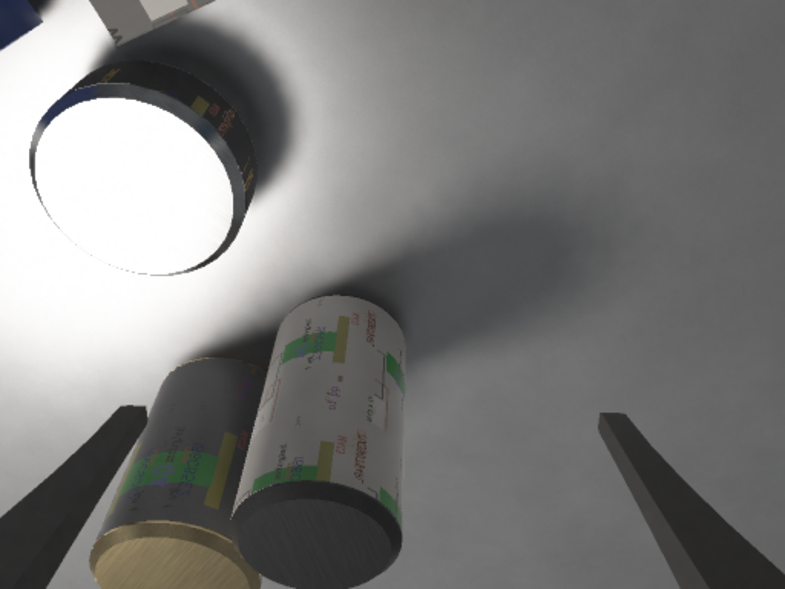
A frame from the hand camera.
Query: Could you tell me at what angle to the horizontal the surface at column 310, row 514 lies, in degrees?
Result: 0
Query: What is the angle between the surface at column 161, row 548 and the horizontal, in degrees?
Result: 0
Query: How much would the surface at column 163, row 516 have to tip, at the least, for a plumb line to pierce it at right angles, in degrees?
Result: 87
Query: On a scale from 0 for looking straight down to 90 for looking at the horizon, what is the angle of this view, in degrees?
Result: 36
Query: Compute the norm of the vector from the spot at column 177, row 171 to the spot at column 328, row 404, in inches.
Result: 4.3
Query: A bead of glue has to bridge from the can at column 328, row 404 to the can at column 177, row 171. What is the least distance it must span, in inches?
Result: 2.0
